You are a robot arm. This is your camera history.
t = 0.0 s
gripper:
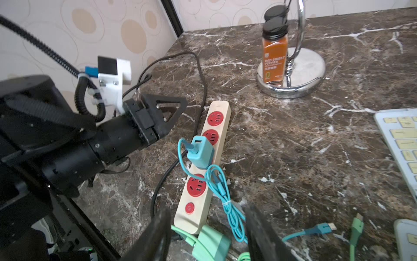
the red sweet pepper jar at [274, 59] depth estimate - 0.28 meters
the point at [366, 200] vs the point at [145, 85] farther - the point at [145, 85]
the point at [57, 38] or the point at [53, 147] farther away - the point at [57, 38]
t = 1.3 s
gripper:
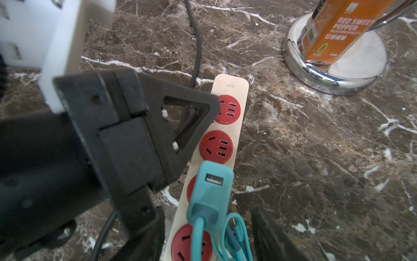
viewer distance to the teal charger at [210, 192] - 0.10 meters
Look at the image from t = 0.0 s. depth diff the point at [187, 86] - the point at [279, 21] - 0.21 meters
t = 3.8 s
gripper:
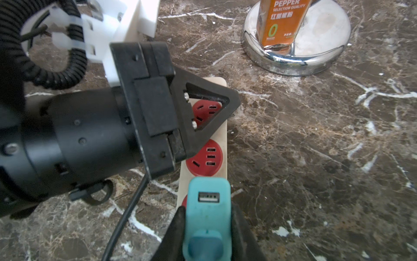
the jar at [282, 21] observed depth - 0.16 meters
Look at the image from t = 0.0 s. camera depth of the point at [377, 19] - 0.35 meters
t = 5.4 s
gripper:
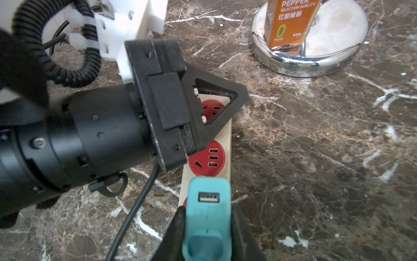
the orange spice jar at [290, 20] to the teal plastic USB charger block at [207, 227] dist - 0.19 meters
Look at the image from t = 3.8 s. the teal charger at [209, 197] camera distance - 0.08 meters
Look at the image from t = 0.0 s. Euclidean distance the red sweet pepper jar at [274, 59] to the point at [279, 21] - 0.06 meters
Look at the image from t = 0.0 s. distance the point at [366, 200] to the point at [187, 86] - 0.44 meters
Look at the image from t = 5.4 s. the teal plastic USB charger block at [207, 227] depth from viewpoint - 0.08 meters
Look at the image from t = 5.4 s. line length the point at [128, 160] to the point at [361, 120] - 0.23 meters
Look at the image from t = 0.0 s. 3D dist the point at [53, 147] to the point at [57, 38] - 0.43 meters
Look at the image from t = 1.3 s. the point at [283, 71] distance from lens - 0.23 meters
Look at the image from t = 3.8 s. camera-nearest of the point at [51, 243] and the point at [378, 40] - the point at [51, 243]
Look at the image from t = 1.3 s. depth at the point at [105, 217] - 0.17 meters
